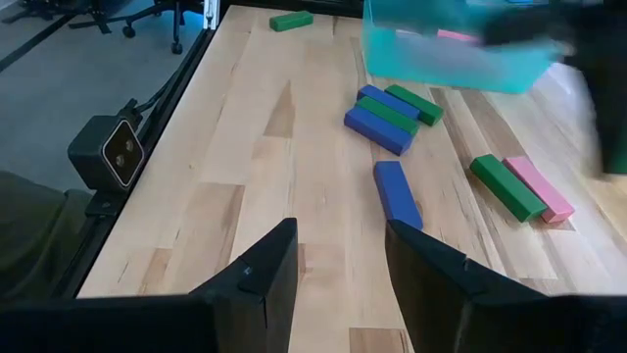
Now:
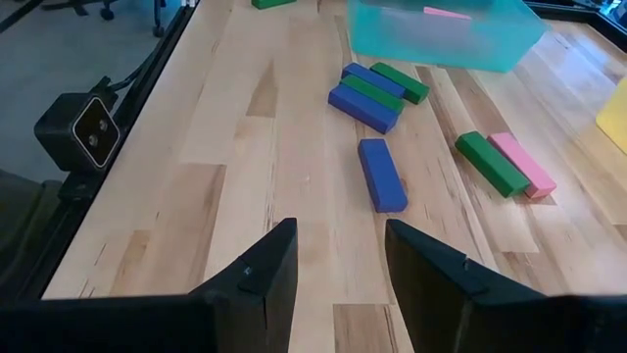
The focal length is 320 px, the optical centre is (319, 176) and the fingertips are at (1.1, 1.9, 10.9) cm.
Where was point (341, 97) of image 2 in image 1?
[357, 119]
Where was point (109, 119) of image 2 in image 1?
[134, 140]
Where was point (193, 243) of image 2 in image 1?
[212, 263]
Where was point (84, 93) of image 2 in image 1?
[113, 116]
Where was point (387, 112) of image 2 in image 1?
[402, 134]
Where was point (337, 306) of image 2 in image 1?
[353, 330]
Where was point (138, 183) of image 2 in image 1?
[160, 202]
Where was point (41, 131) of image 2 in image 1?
[73, 152]
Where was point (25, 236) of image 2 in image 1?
[46, 248]
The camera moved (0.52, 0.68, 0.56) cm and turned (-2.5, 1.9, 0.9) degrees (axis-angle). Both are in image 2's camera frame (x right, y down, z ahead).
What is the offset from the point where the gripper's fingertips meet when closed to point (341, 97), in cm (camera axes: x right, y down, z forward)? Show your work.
Same point in image 1: (357, 119)
Lens distortion: small
With the camera's turn undone = (357, 119) rotated by (2.5, -1.9, -0.9) degrees = (346, 104)
Shift in y = 104 - 97 = 7 px, too small to triangulate
Depth by eye ≈ 34.4 cm
Right of the camera = (x - centre x) × depth / focal length = (341 - 319) × 34.4 / 320 = 2.4 cm
Down from the camera = (y - centre y) × depth / focal length = (97 - 176) × 34.4 / 320 = -8.5 cm
Offset = (right, down, depth) - fingertips = (2.4, -8.5, 34.4) - (1.1, 1.9, 10.9) = (1.3, -10.4, 23.5) cm
Between the fingers? no
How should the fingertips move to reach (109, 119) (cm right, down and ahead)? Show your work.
Same point in image 1: (134, 140)
Lens distortion: small
With the camera's turn undone = (134, 140) rotated by (2.5, -1.9, -0.9) degrees = (118, 128)
Shift in x = 118 - 109 = 9 px, too small to triangulate
Depth by eye ≈ 25.9 cm
Right of the camera ≈ -17.3 cm
Down from the camera ≈ -4.7 cm
Offset = (right, down, depth) - fingertips = (-17.3, -4.7, 25.9) - (1.1, 1.9, 10.9) = (-18.4, -6.6, 15.0) cm
Between the fingers? no
